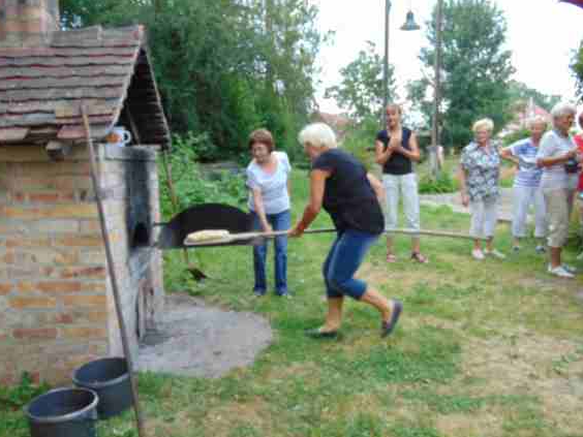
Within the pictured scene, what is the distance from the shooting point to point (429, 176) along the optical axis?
17.3 m

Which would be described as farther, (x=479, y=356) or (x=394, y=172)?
(x=394, y=172)

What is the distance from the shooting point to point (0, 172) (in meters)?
3.31

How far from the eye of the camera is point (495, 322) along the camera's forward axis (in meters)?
4.79

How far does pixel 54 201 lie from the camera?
333 cm

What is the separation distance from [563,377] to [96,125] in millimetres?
3488

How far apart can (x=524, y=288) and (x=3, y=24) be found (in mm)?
5376

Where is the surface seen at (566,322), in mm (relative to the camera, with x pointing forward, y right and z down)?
(4720, 2448, 928)

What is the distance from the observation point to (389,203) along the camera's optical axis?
6.64 m

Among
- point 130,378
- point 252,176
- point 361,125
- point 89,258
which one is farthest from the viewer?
point 361,125

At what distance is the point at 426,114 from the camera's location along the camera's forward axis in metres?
36.0

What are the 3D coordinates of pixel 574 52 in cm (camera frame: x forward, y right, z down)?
(848, 447, -263)

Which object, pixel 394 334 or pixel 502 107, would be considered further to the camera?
pixel 502 107

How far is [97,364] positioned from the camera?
131 inches

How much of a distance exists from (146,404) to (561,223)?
4720 mm

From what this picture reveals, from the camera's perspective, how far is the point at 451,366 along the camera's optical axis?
3.88m

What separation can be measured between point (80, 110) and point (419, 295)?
379 centimetres

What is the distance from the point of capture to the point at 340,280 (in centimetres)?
418

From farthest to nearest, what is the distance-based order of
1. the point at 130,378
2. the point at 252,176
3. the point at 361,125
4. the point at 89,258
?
the point at 361,125 > the point at 252,176 > the point at 89,258 > the point at 130,378

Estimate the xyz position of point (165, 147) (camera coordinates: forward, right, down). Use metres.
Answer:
(5.78, -1.37, -0.78)

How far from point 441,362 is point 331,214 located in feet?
4.58

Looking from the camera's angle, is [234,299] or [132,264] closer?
[132,264]

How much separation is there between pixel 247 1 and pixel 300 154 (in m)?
5.36
